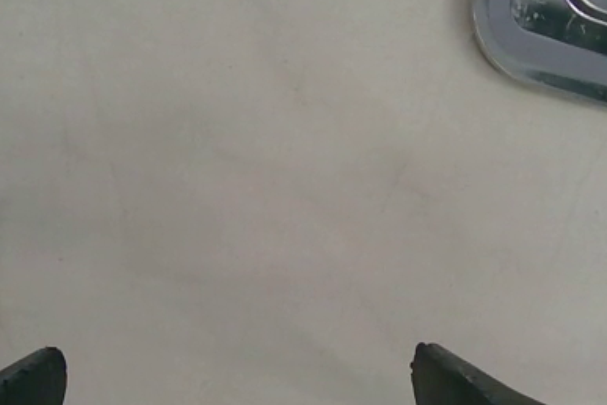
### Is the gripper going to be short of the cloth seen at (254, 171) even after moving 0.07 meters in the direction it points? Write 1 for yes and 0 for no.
1

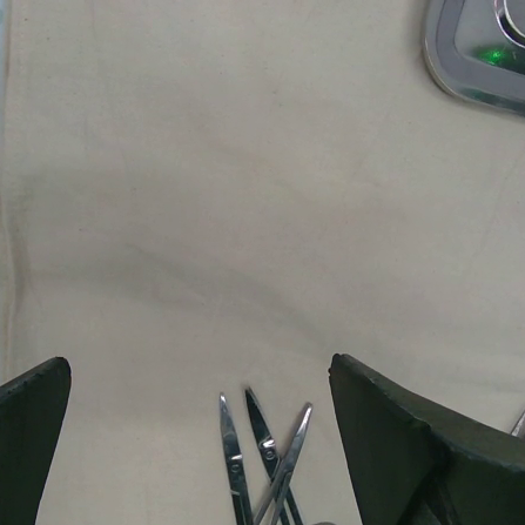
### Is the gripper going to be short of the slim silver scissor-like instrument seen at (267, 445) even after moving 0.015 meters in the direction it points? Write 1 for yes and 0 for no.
1

